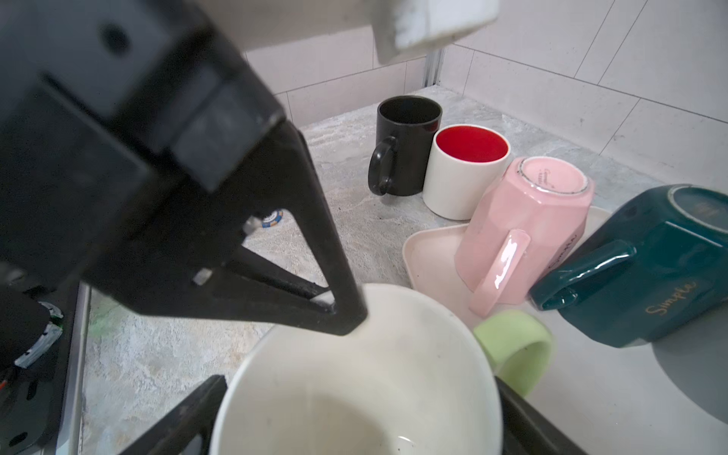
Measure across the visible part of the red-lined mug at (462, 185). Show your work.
Real span ~ 11.4 cm
Edges: (455, 219), (477, 125)
Span in the image = sqrt((477 - 455)**2 + (219 - 125)**2) = 97 px
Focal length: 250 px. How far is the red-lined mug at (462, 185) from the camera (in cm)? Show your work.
Depth = focal length * real span / span in the image = 250 * 11.4 / 97 = 29.4 cm
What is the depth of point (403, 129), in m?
0.299
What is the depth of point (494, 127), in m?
0.481
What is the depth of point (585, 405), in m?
0.195
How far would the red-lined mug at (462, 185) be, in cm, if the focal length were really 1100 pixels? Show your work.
Depth = focal length * real span / span in the image = 1100 * 11.4 / 97 = 129.3 cm
